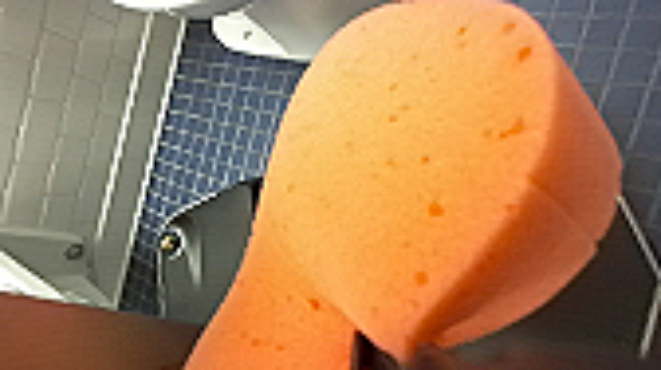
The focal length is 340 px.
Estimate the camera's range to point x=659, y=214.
Roughly 506 millimetres.

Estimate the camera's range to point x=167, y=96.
Roughly 1022 millimetres.

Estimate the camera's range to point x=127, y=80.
Roughly 928 millimetres.

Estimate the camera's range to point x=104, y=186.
Roughly 955 millimetres.

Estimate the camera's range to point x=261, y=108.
Roughly 861 millimetres.

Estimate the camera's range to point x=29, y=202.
Roughly 824 millimetres.

